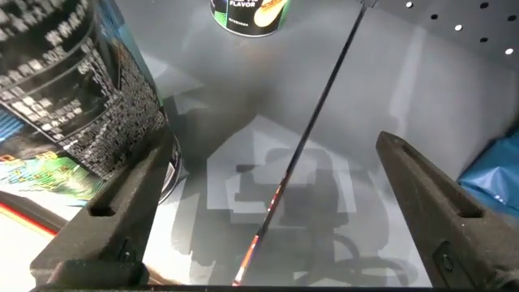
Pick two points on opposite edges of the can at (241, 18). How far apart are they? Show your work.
Actual size: about 6.2 cm
Opposite edges: (214, 18), (285, 18)
Size in pixels = 285 - 214 = 71 px
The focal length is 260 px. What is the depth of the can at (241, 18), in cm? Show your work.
Distance = focal length * actual size / size in pixels = 260 * 6.2 / 71 = 22.7 cm
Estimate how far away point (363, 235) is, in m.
0.173
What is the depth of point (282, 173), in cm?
18.5
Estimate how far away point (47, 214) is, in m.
0.159
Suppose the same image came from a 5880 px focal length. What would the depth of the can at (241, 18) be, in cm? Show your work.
Distance = focal length * actual size / size in pixels = 5880 * 6.2 / 71 = 513.5 cm
